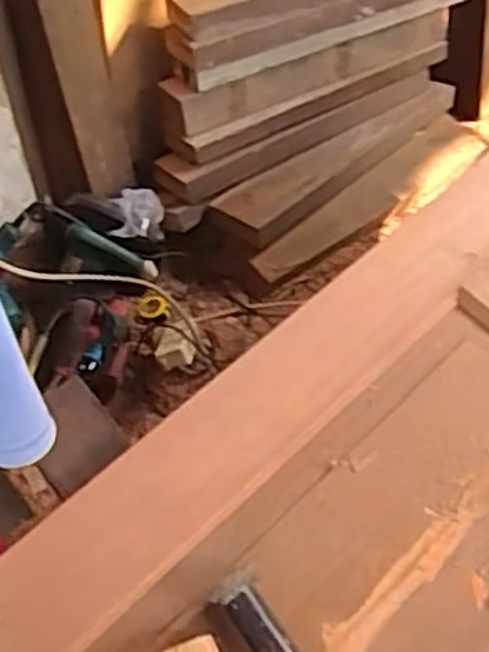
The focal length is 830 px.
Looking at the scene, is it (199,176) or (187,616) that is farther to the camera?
(199,176)

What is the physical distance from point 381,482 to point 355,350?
0.14 metres

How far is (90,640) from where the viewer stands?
0.70 m

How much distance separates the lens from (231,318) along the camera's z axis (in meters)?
1.64

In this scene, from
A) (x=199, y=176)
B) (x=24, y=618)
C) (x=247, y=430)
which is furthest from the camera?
(x=199, y=176)

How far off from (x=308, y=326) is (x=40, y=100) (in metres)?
0.99

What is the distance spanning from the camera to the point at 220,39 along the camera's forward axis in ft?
5.08

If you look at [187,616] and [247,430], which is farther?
[247,430]

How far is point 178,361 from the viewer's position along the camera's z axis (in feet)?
4.78

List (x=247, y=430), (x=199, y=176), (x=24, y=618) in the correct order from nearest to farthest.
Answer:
(x=24, y=618) → (x=247, y=430) → (x=199, y=176)

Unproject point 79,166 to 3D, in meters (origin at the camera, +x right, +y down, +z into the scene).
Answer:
(-0.333, -0.322, 1.656)

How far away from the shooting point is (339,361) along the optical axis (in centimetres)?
83.7

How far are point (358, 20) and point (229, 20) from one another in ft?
1.00

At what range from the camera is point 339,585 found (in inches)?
29.14

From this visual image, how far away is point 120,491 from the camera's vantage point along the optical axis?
0.75 metres

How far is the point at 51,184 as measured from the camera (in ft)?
5.53

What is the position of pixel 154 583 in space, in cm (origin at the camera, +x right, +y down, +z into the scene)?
(-7.9, 22.2, 72.6)

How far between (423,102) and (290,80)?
0.39 metres

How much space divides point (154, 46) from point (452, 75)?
73.6 cm

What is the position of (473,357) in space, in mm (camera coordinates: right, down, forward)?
(236, 31, 872)

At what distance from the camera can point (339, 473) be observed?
79.0 centimetres

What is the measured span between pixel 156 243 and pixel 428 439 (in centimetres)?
92.0

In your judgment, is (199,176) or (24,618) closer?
(24,618)
